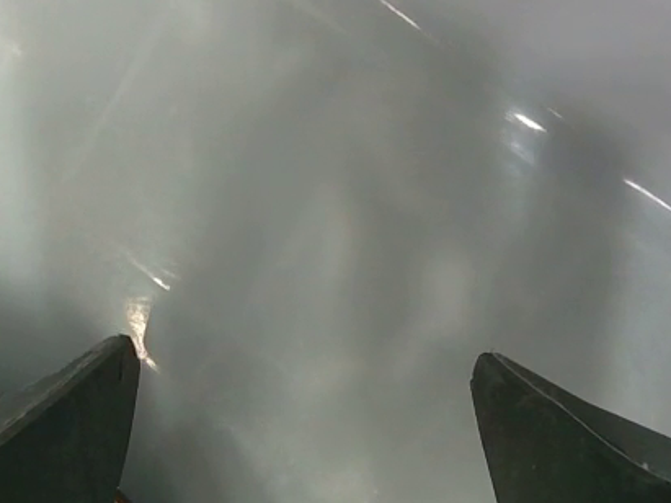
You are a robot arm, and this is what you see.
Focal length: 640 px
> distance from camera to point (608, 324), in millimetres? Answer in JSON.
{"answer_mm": 147}
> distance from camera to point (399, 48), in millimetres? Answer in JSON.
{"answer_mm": 140}
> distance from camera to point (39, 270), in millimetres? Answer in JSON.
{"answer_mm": 154}
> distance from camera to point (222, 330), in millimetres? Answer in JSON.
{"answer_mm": 154}
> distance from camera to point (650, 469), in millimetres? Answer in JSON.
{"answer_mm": 80}
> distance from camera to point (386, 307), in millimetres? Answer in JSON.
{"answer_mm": 151}
